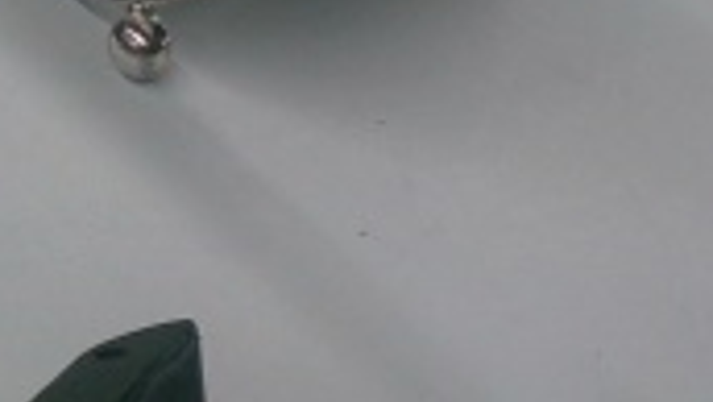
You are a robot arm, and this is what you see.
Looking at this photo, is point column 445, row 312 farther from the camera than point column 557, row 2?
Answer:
no
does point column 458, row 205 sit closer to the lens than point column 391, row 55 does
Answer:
yes
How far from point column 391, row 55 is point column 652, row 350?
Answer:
3.6 inches
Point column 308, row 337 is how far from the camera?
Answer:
6.0 inches
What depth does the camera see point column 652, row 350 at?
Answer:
6.4 inches
